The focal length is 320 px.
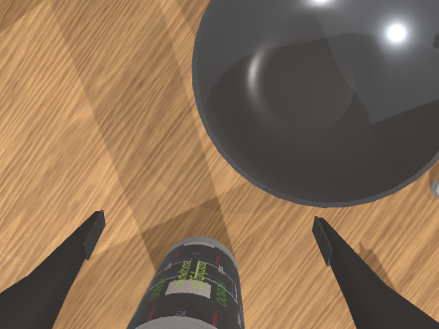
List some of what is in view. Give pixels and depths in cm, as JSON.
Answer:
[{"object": "bottle", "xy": [186, 323], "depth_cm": 12.7}, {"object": "bowl", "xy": [333, 68], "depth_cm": 23.0}]

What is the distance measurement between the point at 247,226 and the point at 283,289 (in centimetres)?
5.4

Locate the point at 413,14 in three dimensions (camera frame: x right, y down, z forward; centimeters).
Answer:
(12.1, -9.4, 19.9)

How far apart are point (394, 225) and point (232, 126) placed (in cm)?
14.0

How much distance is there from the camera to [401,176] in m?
0.192

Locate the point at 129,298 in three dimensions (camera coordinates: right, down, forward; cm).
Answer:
(-6.9, 10.1, 24.7)

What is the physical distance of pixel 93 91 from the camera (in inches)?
9.33

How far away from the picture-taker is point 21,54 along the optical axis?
23.6 cm

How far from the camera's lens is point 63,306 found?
24.8cm

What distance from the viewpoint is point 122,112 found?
0.780 ft

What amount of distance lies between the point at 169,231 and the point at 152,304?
0.097 m

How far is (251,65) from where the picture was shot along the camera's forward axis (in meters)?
0.228

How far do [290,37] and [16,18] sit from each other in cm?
20.7

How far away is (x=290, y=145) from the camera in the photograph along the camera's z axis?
0.753 feet

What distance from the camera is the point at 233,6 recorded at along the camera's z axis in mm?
198
